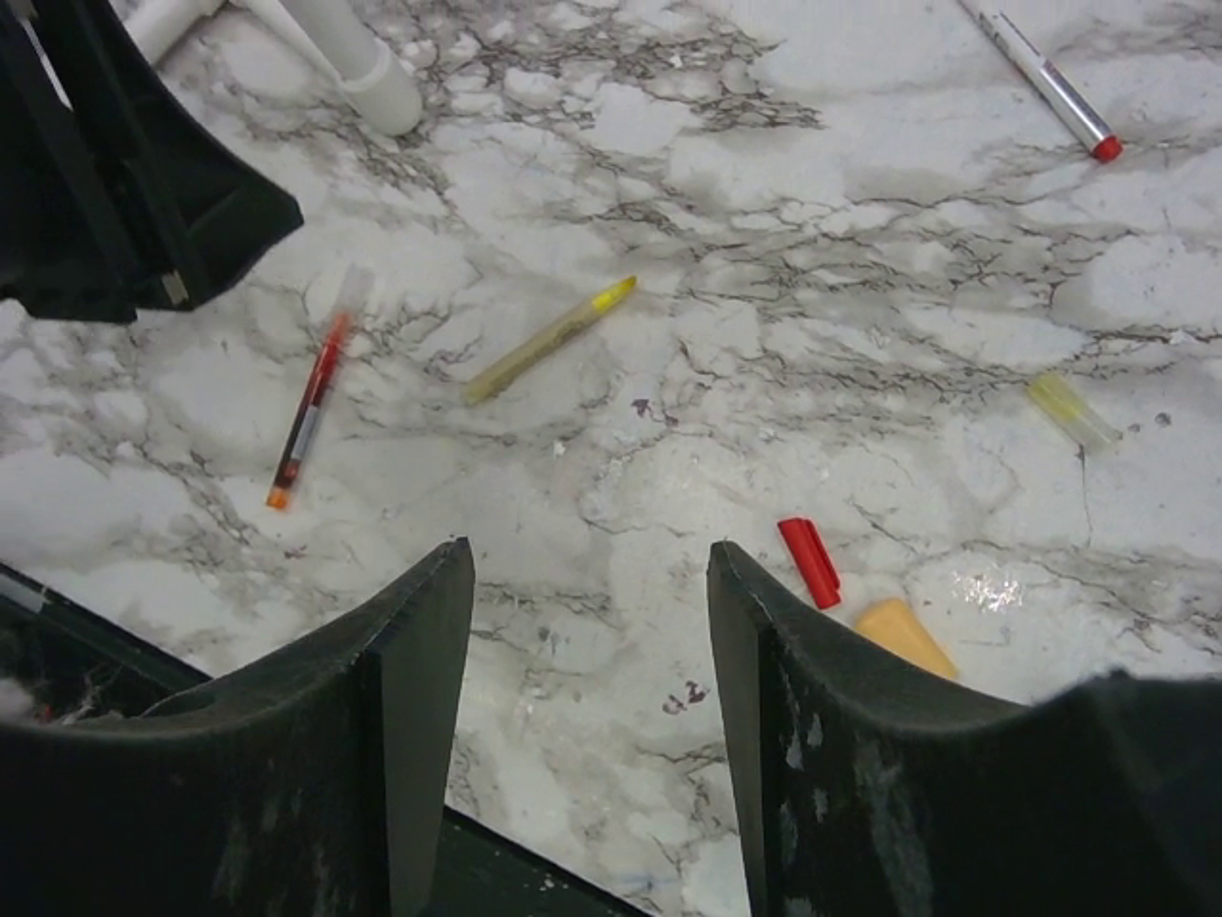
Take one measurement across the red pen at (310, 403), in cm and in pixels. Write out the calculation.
Actual size: about 14.1 cm
Opposite edges: (272, 507), (361, 269)
Size in pixels = sqrt((361 - 272)^2 + (507 - 269)^2) = 254 px
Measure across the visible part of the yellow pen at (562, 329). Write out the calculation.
Actual size: about 10.5 cm
Opposite edges: (466, 400), (634, 277)
Size in pixels = sqrt((634 - 466)^2 + (400 - 277)^2) = 208 px
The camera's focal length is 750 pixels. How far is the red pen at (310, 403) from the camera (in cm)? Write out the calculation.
Depth = focal length * actual size / size in pixels = 750 * 14.1 / 254 = 41.6 cm
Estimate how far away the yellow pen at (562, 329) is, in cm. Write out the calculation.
Depth = focal length * actual size / size in pixels = 750 * 10.5 / 208 = 37.9 cm
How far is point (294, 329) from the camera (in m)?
0.425
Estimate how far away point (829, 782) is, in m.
0.062
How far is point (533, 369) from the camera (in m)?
0.384
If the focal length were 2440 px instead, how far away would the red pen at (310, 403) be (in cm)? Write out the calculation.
Depth = focal length * actual size / size in pixels = 2440 * 14.1 / 254 = 135.4 cm
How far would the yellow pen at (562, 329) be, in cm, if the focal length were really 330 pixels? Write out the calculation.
Depth = focal length * actual size / size in pixels = 330 * 10.5 / 208 = 16.7 cm
